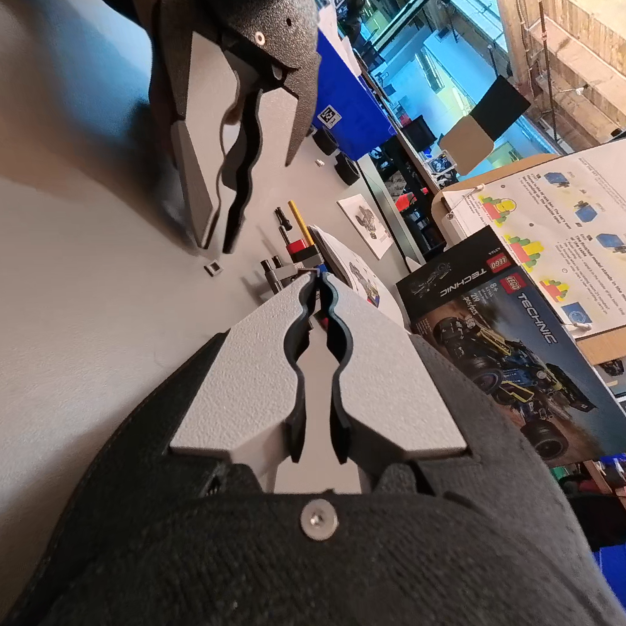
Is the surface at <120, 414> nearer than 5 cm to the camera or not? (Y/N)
N
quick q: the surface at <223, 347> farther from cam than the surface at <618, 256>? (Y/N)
N
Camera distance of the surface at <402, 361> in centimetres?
The camera is 8.5 cm from the surface at <402, 361>.
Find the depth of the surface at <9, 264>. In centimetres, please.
It's roughly 11.4 cm from the lens.
